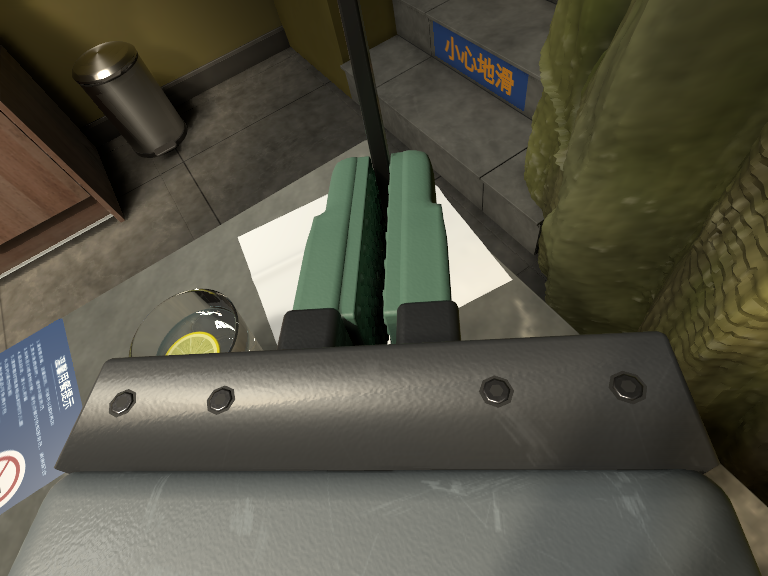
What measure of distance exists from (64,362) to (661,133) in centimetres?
86.7

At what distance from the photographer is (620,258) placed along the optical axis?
910mm

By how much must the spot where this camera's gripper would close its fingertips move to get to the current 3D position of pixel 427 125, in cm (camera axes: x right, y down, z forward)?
(14.1, -50.9, 127.4)

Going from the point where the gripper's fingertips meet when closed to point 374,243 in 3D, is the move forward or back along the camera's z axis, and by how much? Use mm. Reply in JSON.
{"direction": "back", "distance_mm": 21}

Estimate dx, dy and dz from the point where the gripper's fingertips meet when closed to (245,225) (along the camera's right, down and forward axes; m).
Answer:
(-0.156, -0.045, 0.347)

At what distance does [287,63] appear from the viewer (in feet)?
6.711

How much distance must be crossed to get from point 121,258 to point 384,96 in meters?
1.115

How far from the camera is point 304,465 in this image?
60 mm

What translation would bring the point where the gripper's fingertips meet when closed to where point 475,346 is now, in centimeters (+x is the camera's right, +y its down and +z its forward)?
(1.2, 3.4, -6.2)

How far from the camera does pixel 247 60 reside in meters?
2.052

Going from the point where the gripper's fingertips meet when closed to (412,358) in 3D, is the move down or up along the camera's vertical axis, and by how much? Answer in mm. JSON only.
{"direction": "down", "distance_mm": 36}

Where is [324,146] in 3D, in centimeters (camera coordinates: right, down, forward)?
(-23.5, -55.8, 168.3)

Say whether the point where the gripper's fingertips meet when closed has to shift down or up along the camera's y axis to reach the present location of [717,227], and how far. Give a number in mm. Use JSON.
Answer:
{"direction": "up", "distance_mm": 65}

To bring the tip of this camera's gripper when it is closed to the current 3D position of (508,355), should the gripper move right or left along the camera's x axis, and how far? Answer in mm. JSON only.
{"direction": "right", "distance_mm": 17}

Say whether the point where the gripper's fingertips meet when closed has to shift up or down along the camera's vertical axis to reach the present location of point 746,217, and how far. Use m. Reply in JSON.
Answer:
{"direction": "up", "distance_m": 0.070}

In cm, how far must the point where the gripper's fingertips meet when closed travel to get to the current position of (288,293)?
30.5

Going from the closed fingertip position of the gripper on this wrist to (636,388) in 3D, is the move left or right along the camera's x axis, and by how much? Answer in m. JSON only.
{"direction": "right", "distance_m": 0.033}

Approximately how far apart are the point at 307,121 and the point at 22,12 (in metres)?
1.052

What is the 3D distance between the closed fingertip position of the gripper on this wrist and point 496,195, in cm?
119.4

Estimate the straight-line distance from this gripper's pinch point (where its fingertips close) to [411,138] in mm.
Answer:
1490
